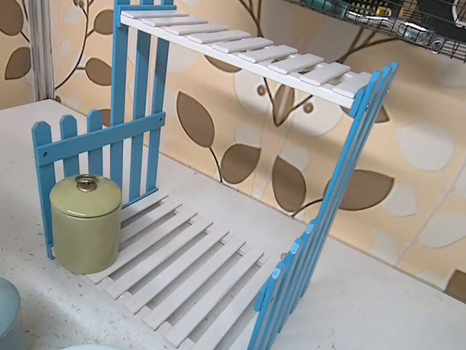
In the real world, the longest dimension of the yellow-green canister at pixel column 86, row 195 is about 11.1 centimeters.
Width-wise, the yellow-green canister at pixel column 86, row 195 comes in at 7.3 centimeters.
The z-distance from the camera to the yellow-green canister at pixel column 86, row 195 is 40.9 centimeters.
